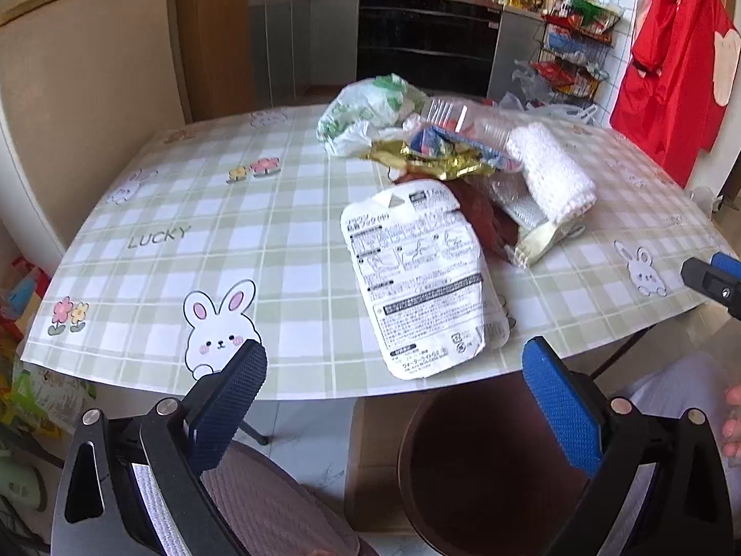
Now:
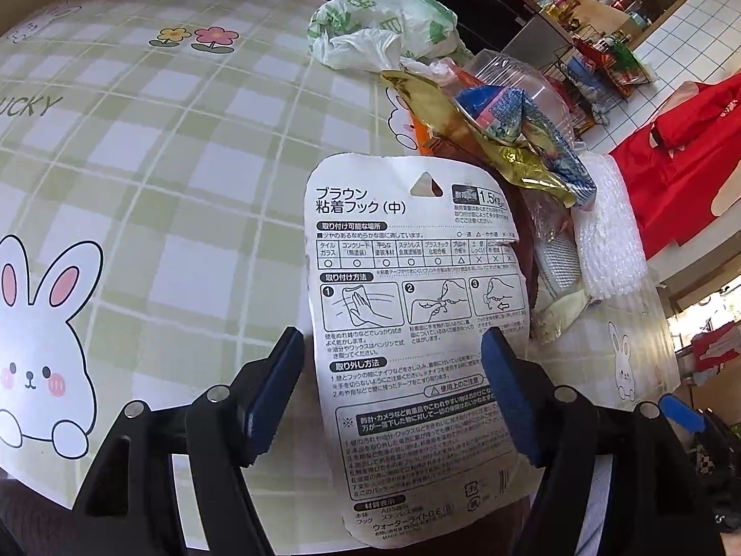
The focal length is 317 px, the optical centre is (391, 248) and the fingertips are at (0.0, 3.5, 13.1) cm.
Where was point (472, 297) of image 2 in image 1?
[435, 243]
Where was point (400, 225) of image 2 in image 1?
[388, 223]
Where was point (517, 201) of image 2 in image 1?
[461, 186]
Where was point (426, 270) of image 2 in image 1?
[407, 238]
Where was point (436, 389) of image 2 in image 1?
[422, 288]
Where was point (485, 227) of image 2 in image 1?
[434, 208]
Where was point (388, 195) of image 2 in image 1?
[379, 212]
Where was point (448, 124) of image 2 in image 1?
[406, 164]
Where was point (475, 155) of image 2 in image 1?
[425, 173]
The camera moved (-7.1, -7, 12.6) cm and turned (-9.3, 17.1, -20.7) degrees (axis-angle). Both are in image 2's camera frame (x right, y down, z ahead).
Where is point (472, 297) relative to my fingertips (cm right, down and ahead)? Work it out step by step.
Same point in image 1: (435, 243)
Lens distortion: small
With the camera's turn undone = (435, 243) rotated by (9.3, -17.1, 20.7) degrees = (350, 191)
Shift in x = 350 − 472 = -122 px
Pixels from centre = 350 − 391 = -41 px
Depth = (focal length × move right − pixels from centre × move ahead) / shift = (317 × (-7.1) − (-41) × 12.6) / (-122) = (-2250.7 − (-516.6)) / (-122) = -1734.1 / (-122) = 14.2 cm
Right of the camera = (x − centre x) × depth / focal length = (472 − 391) × 14.2 / 317 = 3.6 cm
Down from the camera = (y − centre y) × depth / focal length = (297 − 248) × 14.2 / 317 = 2.2 cm
Offset = (right, down, depth) − fingertips = (3.6, 2.2, 14.2) − (0.0, 3.5, 13.1) = (3.6, -1.3, 1.1) cm
Between the fingers? maybe
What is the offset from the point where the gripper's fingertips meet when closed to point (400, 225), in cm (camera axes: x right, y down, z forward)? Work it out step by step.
Same point in image 1: (388, 223)
Lens distortion: small
With the camera's turn undone = (388, 223) rotated by (9.3, -17.1, 20.7) degrees = (310, 151)
Shift in x = 310 − 400 = -90 px
Pixels from centre = 310 − 391 = -81 px
Depth = (focal length × move right − pixels from centre × move ahead) / shift = (317 × (-7.1) − (-81) × 12.6) / (-90) = (-2250.7 − (-1020.6)) / (-90) = -1230.1 / (-90) = 13.7 cm
Right of the camera = (x − centre x) × depth / focal length = (400 − 391) × 13.7 / 317 = 0.4 cm
Down from the camera = (y − centre y) × depth / focal length = (225 − 248) × 13.7 / 317 = -1.0 cm
Offset = (right, down, depth) − fingertips = (0.4, -1.0, 13.7) − (0.0, 3.5, 13.1) = (0.4, -4.5, 0.6) cm
Between the fingers? no
